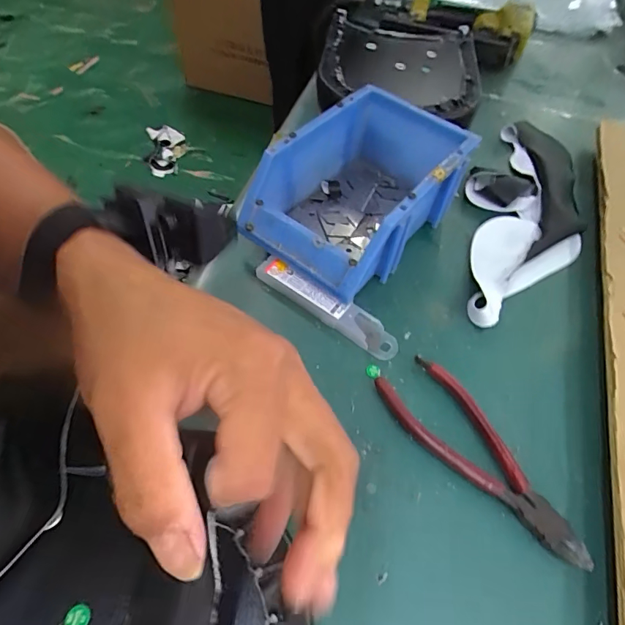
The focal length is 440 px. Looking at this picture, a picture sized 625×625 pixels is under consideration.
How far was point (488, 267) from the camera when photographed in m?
0.370

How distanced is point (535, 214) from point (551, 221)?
1.7 centimetres

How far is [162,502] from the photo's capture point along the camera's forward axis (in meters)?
0.127

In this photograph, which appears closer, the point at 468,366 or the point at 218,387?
the point at 218,387

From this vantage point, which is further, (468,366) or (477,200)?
(477,200)

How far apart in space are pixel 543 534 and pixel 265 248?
273 millimetres

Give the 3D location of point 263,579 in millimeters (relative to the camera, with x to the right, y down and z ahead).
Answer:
(-22, 123, 201)

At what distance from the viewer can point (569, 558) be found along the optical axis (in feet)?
0.835

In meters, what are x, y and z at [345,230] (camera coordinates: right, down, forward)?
(0.030, -0.074, 0.392)

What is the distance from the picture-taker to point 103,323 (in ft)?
0.487

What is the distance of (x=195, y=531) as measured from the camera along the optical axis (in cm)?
13.0

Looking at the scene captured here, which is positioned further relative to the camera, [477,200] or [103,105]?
[103,105]

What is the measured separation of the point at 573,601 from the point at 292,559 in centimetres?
19.8

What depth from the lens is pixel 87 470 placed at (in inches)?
8.29

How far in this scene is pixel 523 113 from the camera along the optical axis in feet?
1.747

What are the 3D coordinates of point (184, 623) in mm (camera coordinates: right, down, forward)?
(-44, 106, 149)

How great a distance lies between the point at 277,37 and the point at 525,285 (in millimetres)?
771

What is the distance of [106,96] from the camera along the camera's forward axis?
1.705 metres

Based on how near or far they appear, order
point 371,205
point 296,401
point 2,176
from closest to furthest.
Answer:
1. point 296,401
2. point 2,176
3. point 371,205

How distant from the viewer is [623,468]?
0.900 feet

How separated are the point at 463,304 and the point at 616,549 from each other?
18.7 centimetres

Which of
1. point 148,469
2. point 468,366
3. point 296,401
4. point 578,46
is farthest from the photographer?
point 578,46

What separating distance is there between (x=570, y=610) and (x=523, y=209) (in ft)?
1.066
